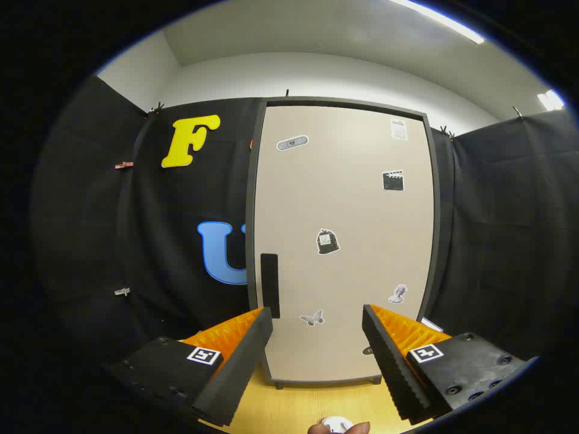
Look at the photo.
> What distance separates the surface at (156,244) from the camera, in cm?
It's 72.4 centimetres away.
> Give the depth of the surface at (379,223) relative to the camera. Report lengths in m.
Close to 0.328 metres.
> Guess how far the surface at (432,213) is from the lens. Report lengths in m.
0.313 metres, roughly.
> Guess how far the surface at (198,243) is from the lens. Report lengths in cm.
Maybe 74.2 centimetres.
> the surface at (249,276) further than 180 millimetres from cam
yes
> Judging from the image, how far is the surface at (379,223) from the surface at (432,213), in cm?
It comes to 12.0 centimetres.
